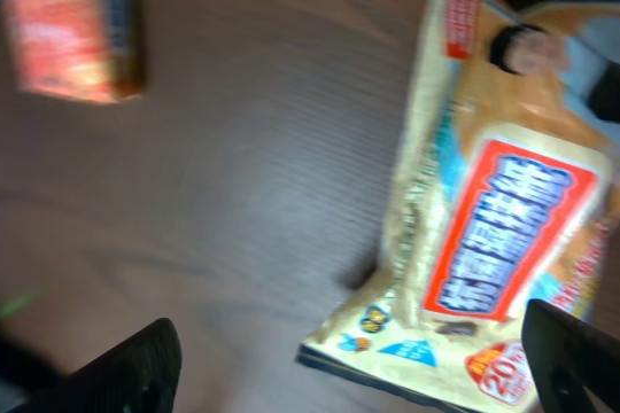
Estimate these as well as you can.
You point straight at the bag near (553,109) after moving 7.8 centimetres right and 4.6 centimetres up.
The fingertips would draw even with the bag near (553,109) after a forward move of 6.7 centimetres.
